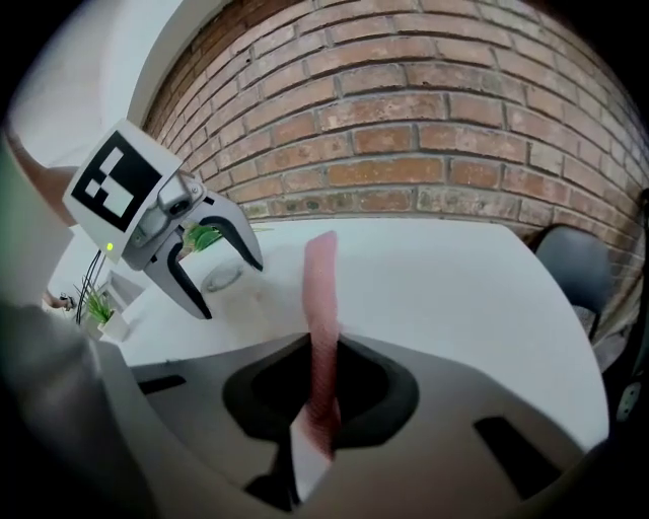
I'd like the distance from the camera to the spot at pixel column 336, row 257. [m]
About 0.226 metres

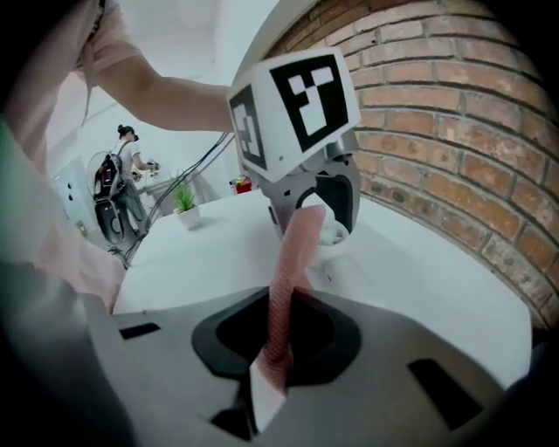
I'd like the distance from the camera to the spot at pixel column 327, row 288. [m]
About 0.142 metres

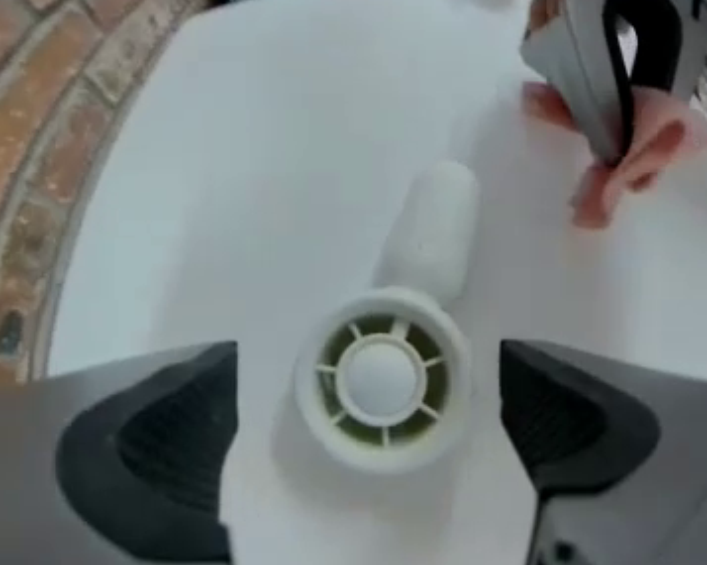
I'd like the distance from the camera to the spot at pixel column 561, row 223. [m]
About 0.152 metres

